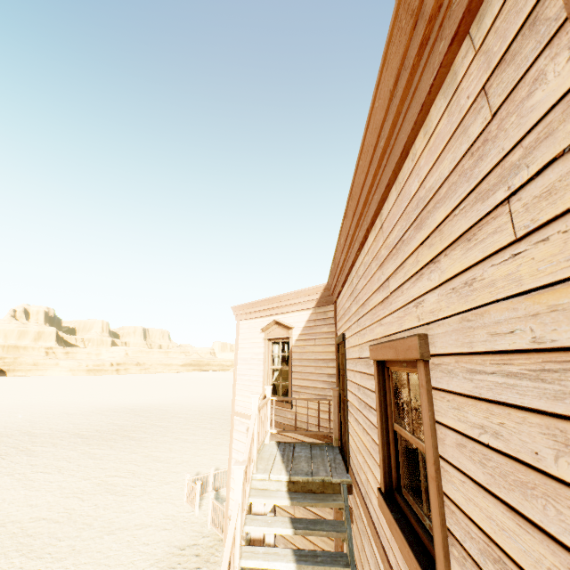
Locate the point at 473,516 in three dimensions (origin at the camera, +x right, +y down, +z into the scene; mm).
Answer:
(753, 924, 1140)

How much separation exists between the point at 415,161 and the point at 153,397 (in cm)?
4497

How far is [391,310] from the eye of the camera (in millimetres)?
2246

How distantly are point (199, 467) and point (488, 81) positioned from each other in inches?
685

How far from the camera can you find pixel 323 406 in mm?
6500

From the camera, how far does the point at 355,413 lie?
3943mm

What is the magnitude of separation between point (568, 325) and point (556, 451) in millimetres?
344

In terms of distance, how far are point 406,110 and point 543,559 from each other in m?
2.01

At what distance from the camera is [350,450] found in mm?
4453

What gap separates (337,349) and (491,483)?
5.37m

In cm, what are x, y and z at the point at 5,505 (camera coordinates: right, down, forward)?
(-1019, 804, 1040)

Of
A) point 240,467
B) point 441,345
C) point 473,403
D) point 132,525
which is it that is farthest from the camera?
point 132,525

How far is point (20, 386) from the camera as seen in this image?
2010 inches

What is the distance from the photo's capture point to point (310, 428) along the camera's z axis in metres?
6.68

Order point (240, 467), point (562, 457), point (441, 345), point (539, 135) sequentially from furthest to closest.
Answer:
point (240, 467), point (441, 345), point (539, 135), point (562, 457)

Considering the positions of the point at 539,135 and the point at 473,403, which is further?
the point at 473,403

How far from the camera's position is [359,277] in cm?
364

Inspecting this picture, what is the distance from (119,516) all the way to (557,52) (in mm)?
14042

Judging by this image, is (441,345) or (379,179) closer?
(441,345)

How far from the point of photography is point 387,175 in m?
2.13

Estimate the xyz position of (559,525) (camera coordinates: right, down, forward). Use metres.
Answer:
(0.72, 0.63, 0.75)

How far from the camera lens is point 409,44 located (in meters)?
1.50
